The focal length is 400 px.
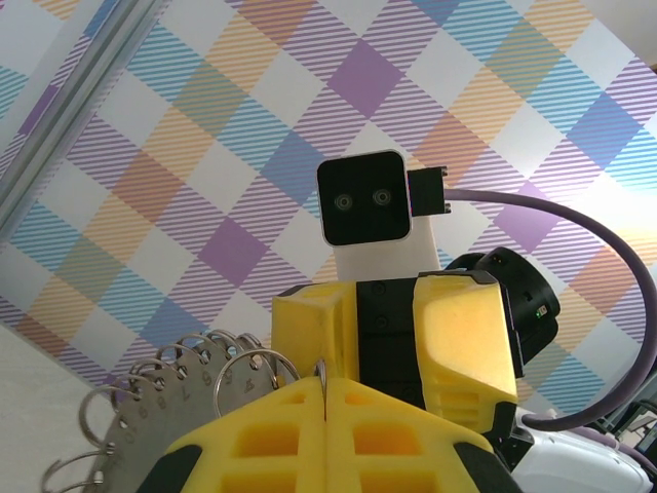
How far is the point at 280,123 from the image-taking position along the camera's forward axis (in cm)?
64.6

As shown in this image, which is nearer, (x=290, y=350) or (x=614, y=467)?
(x=290, y=350)

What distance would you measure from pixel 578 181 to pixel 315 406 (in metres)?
0.73

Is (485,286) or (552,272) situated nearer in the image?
(485,286)

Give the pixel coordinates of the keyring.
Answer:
[175, 399]

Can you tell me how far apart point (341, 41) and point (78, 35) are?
0.38 m

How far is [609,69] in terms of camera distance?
0.62 m

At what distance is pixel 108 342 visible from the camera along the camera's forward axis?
70.1 centimetres

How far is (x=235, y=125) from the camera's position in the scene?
25.46 inches

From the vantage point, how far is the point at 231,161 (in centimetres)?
65.6

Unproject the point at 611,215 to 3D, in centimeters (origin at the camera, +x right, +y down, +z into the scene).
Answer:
(48.1, -5.5, 66.6)

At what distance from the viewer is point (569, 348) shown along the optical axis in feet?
2.31

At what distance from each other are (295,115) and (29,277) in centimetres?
53.1

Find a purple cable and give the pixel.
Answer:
(576,218)

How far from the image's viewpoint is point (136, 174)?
65.9 centimetres

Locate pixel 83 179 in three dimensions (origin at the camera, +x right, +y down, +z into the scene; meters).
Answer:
(-0.394, -0.113, 0.659)

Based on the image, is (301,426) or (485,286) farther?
(485,286)

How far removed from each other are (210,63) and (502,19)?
0.46 m

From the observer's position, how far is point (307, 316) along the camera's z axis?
112 mm
